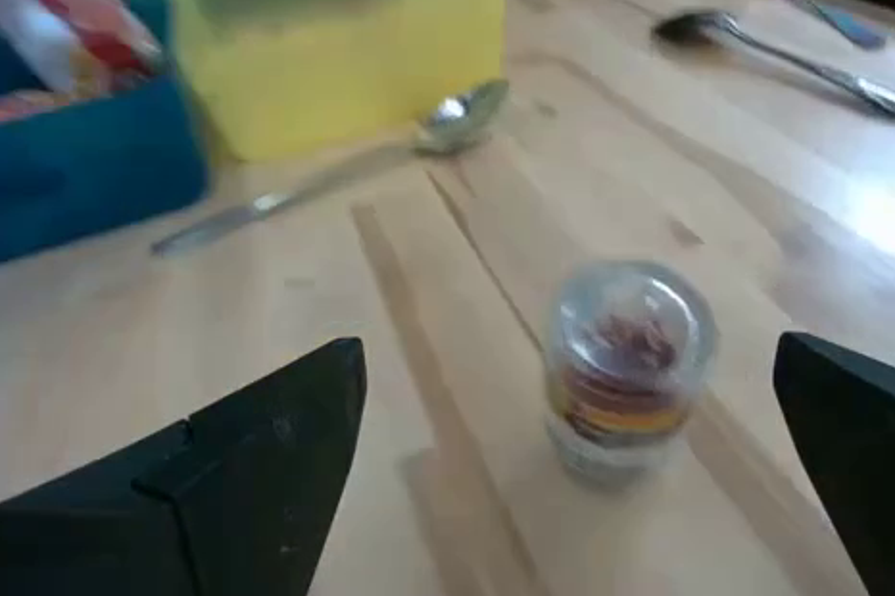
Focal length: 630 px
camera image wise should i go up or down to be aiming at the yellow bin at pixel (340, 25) Up.
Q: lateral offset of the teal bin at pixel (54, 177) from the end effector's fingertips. 233 mm left.
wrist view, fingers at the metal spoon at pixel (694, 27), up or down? Up.
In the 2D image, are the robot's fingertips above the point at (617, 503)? Yes.
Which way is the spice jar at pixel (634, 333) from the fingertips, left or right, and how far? 16 mm right.
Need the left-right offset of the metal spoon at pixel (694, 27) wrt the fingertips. 109 mm right.
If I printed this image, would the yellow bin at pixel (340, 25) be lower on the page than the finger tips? No.
